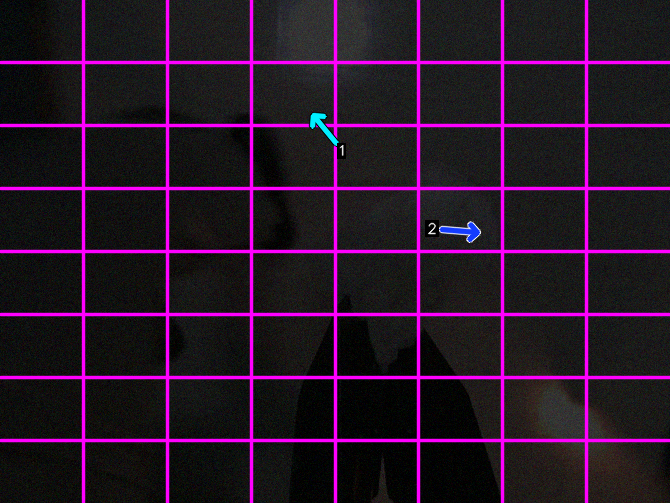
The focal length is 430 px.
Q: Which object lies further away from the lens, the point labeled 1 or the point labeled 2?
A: The point labeled 1.
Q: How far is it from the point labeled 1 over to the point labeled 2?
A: About 50.0 cm.
